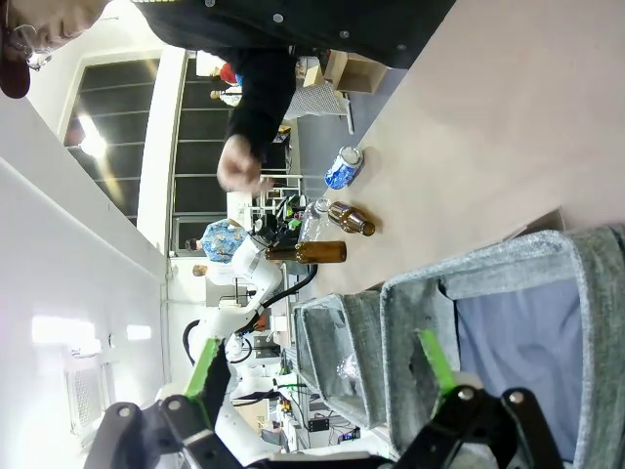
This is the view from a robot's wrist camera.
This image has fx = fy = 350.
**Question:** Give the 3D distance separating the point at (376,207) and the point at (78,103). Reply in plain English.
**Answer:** As the crow flies, the point at (376,207) to the point at (78,103) is 6.33 metres.

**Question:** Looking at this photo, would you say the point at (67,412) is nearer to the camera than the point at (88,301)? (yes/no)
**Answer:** Yes.

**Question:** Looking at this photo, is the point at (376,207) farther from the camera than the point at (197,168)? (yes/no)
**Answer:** No.

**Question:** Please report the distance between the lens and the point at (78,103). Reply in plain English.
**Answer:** Relative to the camera, the point at (78,103) sits at a depth of 4.80 metres.

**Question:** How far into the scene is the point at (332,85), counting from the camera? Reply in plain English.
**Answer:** The distance between the lens and the point at (332,85) is 2.52 metres.

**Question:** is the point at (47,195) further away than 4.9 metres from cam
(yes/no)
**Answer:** No.

